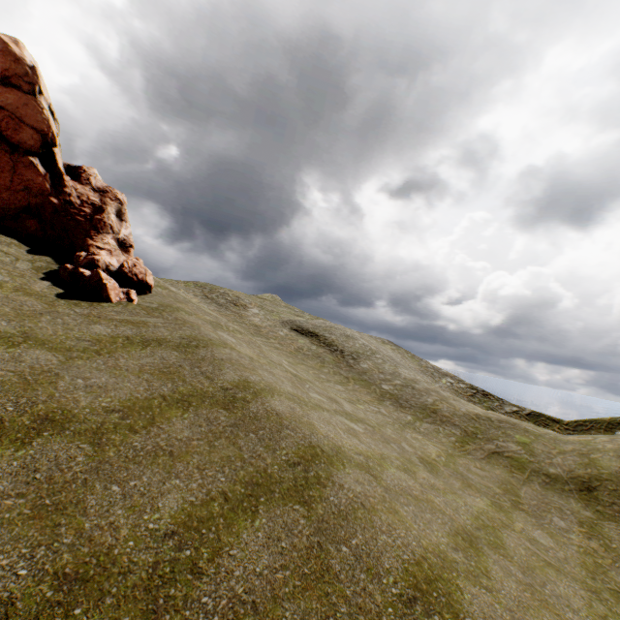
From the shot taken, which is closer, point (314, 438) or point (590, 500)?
point (314, 438)

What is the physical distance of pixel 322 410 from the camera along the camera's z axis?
12.3m

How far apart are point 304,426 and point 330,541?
11.2 ft

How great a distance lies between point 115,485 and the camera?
18.0ft

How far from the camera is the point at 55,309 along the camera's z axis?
32.4ft

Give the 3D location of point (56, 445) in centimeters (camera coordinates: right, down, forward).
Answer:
(-470, 250, 575)

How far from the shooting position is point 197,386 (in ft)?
29.3

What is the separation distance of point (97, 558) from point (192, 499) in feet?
5.08

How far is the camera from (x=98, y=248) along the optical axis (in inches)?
562

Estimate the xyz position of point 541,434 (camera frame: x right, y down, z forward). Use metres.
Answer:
(16.02, 8.63, 21.50)

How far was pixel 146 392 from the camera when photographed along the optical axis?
791 cm

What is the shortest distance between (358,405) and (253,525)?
14.9 metres

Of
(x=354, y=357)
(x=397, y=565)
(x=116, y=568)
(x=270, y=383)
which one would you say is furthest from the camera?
(x=354, y=357)

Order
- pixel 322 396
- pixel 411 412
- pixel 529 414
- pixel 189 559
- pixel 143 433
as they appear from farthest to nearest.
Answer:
pixel 529 414 → pixel 411 412 → pixel 322 396 → pixel 143 433 → pixel 189 559

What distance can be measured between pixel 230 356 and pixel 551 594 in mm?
11543

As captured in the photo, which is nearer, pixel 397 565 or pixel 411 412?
pixel 397 565

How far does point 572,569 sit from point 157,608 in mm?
13122

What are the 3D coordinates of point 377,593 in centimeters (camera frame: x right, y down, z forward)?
(114, 481, 527)

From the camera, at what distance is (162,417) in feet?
24.1

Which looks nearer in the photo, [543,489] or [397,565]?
[397,565]

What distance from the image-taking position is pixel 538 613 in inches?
276

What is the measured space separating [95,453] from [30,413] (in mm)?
1607

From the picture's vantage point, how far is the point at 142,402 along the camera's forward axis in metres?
7.55
